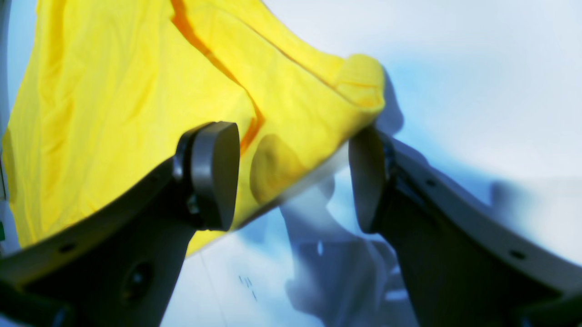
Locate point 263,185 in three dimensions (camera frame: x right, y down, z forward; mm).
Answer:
(-16, 12, 140)

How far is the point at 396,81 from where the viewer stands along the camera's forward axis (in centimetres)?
10.6

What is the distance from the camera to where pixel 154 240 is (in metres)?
0.07

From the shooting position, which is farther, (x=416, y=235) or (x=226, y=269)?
(x=226, y=269)

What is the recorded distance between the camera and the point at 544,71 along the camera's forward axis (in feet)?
0.27

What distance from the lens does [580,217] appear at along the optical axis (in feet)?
0.26

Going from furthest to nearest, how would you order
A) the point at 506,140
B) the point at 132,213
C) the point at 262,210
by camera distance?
the point at 262,210, the point at 506,140, the point at 132,213

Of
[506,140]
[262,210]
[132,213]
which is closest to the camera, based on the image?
[132,213]

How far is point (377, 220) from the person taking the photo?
0.09 metres

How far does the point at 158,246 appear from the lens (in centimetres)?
7.3

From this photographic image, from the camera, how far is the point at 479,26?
0.09m

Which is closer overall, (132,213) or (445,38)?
(132,213)

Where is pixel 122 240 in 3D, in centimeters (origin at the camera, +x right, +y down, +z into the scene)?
(-4.1, 1.8, 6.0)

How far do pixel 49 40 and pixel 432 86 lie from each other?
316 millimetres

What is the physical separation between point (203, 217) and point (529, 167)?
116 mm

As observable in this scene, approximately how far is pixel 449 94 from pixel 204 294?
0.19 m

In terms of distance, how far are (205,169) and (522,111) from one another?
0.11 metres

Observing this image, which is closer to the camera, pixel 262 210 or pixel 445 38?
pixel 445 38

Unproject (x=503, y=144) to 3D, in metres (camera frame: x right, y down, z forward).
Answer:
(0.076, -0.007, 0.089)

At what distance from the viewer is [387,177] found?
7.8cm

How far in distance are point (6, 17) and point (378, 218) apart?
0.56 m

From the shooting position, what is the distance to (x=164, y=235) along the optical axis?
7.5 centimetres
